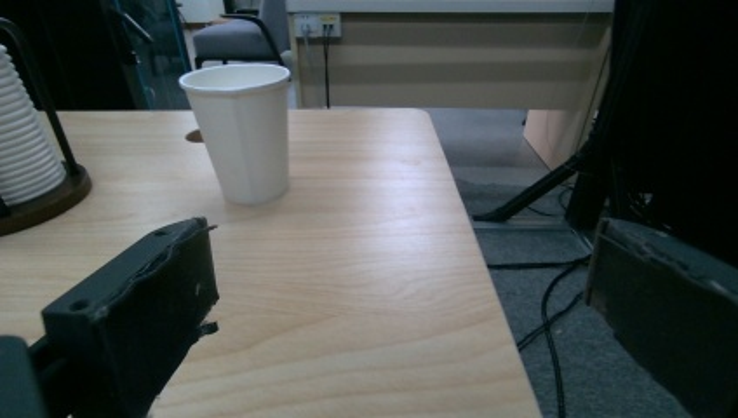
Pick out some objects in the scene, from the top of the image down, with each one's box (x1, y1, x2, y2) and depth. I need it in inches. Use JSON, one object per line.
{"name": "gray office chair", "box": [193, 0, 289, 68], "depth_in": 122.8}
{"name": "white power outlet", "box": [294, 12, 341, 38], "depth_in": 54.7}
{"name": "white paper cup", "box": [179, 64, 289, 206], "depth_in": 9.6}
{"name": "black cable", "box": [541, 256, 590, 418], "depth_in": 34.4}
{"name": "black cable", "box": [517, 293, 583, 352], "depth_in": 38.9}

